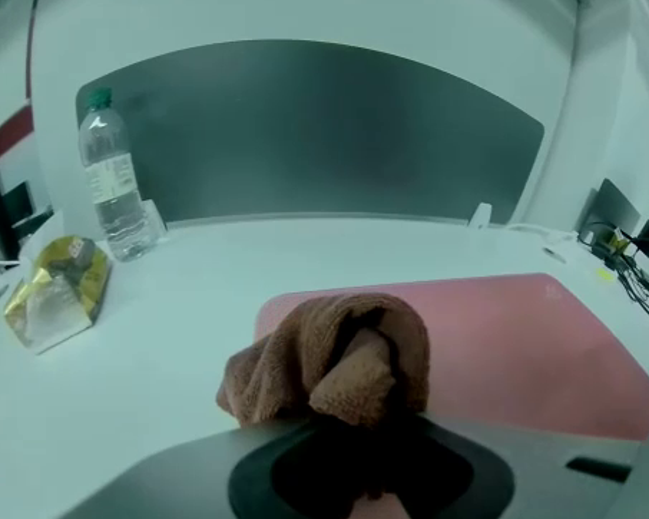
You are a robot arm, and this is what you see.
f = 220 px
deeper object, the spot at (539, 384) vs the spot at (207, 238) = The spot at (207, 238).
Euclidean the spot at (525, 215)–the bunched brown cloth @ (334, 356) = 1.033 meters.
the spot at (436, 360) depth from viewpoint = 0.131 meters.
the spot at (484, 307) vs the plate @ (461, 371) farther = Not in the image.
